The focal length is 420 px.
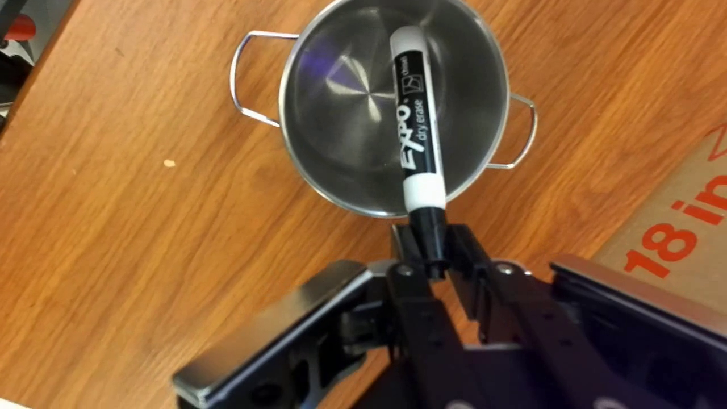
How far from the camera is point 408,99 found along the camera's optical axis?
0.17 meters

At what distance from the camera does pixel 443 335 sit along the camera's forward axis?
9.2cm

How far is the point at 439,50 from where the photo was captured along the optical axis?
0.20 meters

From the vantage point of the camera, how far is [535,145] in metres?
0.27

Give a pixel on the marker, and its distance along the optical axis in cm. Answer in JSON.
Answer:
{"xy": [421, 130], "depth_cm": 16.8}

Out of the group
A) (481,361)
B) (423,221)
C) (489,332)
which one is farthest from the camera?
(423,221)

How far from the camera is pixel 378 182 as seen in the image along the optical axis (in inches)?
8.79

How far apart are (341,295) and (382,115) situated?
0.15 meters

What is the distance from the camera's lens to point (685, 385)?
93mm

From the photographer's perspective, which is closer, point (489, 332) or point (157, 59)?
point (489, 332)

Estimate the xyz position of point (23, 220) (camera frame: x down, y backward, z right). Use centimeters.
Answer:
(0.8, -23.0, -18.8)

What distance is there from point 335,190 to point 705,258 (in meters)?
0.20

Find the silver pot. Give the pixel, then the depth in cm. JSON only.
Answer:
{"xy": [318, 113], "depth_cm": 23.0}

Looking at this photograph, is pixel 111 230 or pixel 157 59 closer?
pixel 157 59

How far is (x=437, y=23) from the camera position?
7.09 inches

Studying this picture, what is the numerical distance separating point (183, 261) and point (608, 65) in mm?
289

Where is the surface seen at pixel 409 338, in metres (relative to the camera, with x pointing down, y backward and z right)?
(0.029, -0.092, 0.010)

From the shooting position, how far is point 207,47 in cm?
21.7

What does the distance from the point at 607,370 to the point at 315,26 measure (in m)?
0.14
